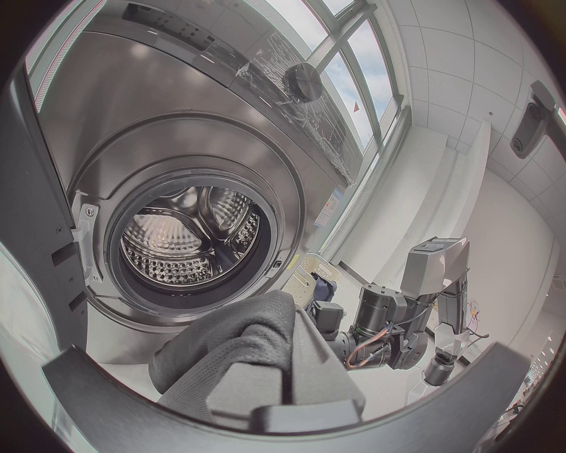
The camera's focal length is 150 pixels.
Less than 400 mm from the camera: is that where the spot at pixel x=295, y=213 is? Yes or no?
yes
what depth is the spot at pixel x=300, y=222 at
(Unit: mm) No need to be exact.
It's 357 mm away.
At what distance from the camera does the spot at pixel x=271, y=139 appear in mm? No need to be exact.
Around 202 mm.
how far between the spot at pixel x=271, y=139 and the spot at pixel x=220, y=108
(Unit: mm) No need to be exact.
It comes to 83 mm.
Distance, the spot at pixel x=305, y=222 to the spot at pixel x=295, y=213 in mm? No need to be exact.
Around 47 mm.
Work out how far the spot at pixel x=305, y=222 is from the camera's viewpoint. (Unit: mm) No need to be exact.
365 mm from the camera.
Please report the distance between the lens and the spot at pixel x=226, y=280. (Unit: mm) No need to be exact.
Around 390 mm.
